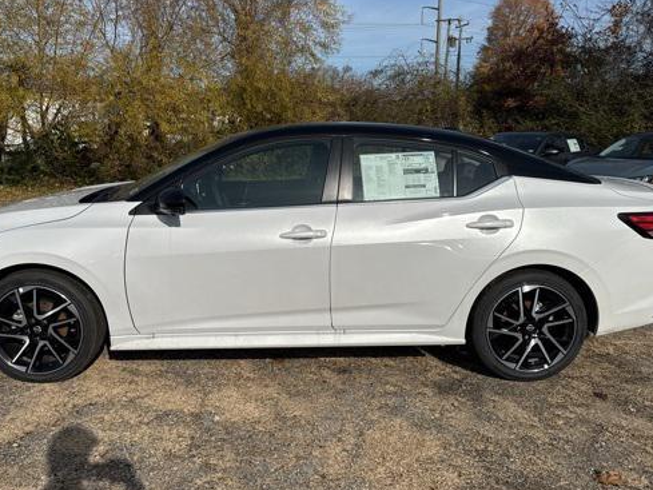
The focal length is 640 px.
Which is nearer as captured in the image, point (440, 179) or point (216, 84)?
point (440, 179)

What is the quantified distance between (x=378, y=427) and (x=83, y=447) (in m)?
1.50

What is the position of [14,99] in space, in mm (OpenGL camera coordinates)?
(-6102, 2841, -12017)

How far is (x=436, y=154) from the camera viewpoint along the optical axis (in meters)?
3.84

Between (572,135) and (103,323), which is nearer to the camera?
(103,323)

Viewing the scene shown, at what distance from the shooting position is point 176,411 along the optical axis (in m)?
3.48

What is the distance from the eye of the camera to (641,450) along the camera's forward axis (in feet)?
10.6

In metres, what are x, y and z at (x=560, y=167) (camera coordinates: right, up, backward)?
(1.45, 0.48, -4.03)

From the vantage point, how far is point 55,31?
40.3ft

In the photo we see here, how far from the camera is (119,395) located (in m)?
3.62

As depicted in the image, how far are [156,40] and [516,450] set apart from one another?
12.3m

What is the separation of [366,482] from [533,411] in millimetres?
1195

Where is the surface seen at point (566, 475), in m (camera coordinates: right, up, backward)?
(1.10, -1.06, -3.02)

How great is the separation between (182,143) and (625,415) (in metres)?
11.0

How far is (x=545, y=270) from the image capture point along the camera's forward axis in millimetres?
3851

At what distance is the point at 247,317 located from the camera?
3697 millimetres

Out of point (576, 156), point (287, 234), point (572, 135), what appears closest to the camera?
point (287, 234)

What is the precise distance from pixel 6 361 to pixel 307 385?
1.80 metres

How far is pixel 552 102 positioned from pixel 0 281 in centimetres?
1932

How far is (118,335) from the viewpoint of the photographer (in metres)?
3.70

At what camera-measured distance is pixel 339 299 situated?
3.70 meters

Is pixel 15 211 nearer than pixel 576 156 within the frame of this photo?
Yes

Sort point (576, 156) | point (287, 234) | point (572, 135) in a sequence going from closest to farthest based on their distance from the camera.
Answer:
point (287, 234)
point (576, 156)
point (572, 135)
